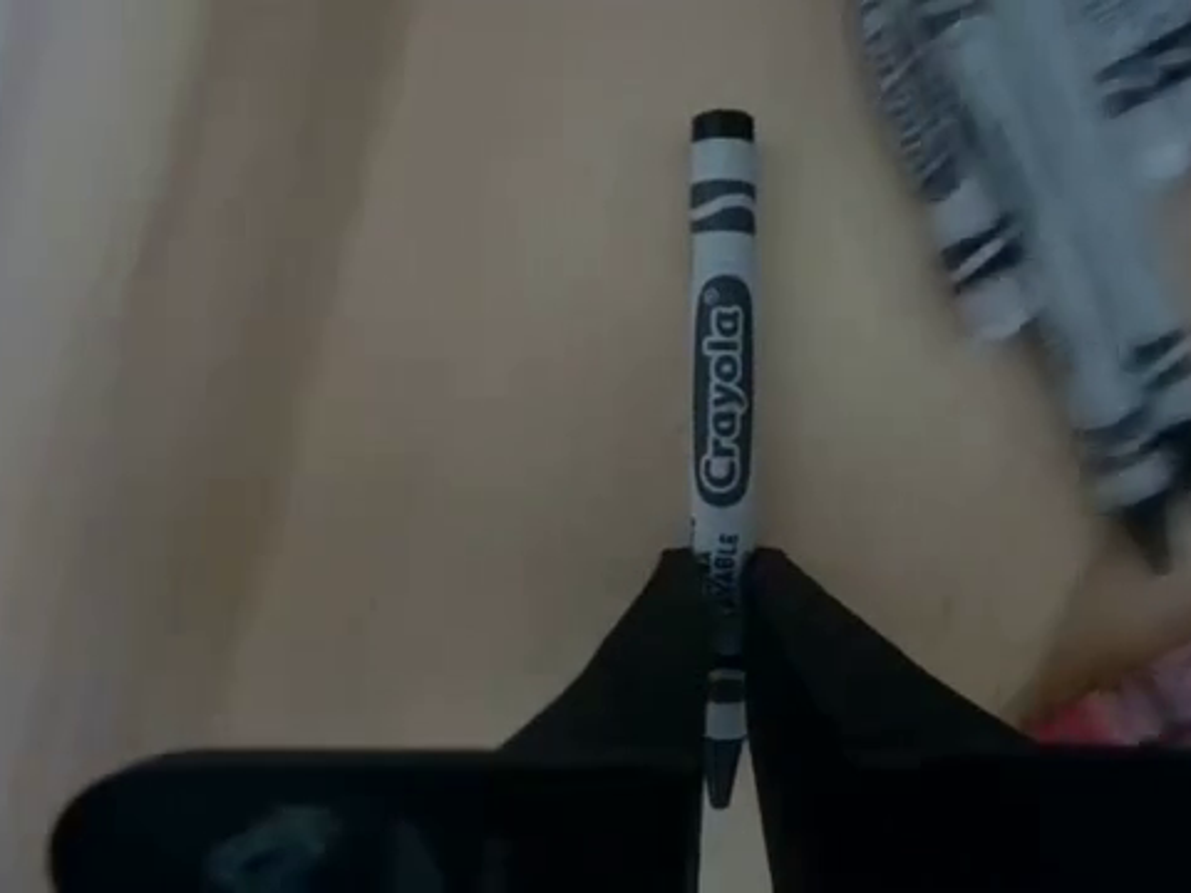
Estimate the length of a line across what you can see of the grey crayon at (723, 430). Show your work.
Physical size ≈ 9.2 cm
Edge pixels: (723, 110), (723, 807)
Size in the image = 807 - 110 = 697 px
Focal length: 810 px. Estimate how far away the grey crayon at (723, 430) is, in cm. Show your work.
Distance = focal length · physical size / size in the image = 810 · 9.2 / 697 = 10.7 cm
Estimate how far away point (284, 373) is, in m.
0.110
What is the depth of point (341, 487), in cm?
11.1
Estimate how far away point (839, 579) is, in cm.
11.0
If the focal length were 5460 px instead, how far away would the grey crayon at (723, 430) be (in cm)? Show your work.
Distance = focal length · physical size / size in the image = 5460 · 9.2 / 697 = 72.1 cm
